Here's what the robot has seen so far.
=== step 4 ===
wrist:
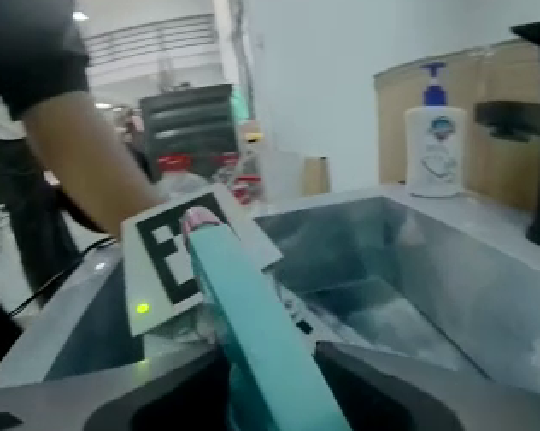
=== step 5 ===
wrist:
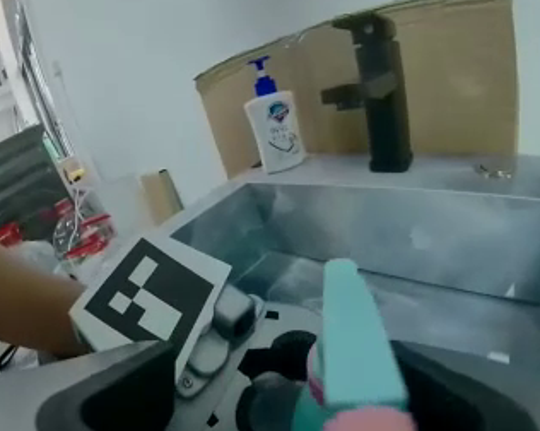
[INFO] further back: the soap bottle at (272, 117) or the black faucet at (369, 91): The soap bottle.
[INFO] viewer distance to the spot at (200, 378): 5.2 inches.
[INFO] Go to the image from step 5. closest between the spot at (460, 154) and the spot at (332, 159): The spot at (460, 154).
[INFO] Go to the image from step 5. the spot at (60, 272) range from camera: 33.5 inches.
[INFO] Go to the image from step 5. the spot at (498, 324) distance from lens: 8.3 inches.
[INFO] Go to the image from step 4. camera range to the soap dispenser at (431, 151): 11.3 inches.
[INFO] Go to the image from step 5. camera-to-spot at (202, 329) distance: 5.3 inches.
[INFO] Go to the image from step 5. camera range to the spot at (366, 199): 11.3 inches.
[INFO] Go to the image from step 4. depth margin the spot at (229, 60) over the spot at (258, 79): 105.3 inches.
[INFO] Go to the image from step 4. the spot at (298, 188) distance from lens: 47.4 inches.
